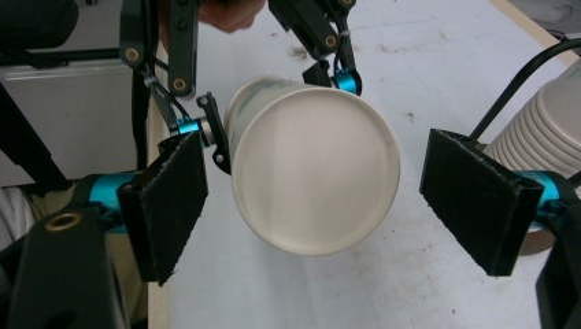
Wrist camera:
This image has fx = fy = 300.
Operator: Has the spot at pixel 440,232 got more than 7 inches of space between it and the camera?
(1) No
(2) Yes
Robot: (2)
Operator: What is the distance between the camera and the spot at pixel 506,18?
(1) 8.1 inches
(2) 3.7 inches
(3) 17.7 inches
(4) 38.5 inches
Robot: (3)
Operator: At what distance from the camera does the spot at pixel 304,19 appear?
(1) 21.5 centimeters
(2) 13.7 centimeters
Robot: (2)
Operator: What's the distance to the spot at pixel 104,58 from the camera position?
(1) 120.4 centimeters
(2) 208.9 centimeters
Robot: (1)
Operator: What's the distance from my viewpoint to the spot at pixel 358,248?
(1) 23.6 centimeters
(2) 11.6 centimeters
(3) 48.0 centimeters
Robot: (1)
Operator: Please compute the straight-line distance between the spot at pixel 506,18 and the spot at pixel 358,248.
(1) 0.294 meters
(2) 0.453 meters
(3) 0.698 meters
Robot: (2)
